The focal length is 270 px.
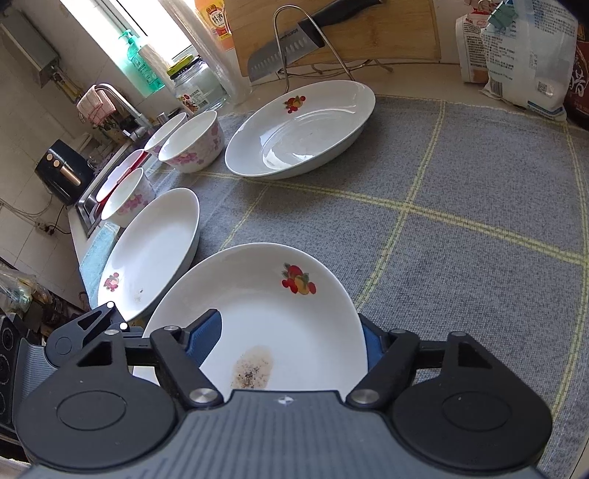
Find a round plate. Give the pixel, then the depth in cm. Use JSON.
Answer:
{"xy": [155, 250], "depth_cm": 31.8}

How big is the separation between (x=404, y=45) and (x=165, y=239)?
0.361 metres

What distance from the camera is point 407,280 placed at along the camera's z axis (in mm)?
160

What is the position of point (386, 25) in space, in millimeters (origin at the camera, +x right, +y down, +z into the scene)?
(112, -250, 210)

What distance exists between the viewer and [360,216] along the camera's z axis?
20.5 centimetres

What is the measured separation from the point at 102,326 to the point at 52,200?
193.7 cm

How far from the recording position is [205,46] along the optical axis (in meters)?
0.401

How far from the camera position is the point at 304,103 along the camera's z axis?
32.8 centimetres

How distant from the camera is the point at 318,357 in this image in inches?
5.43

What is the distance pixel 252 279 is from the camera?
7.03 inches

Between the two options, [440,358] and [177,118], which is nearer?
[440,358]

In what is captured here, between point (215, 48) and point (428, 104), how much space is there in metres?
0.407

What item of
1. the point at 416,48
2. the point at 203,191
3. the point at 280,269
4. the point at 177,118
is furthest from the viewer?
the point at 177,118

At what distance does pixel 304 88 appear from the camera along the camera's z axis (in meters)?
0.321

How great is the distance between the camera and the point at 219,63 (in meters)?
0.433

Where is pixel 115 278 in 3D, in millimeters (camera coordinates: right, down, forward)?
(-227, 35, 315)

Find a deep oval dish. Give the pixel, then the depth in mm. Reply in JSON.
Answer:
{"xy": [302, 129], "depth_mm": 310}

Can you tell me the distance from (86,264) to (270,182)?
1.456ft

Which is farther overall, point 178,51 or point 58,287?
point 58,287
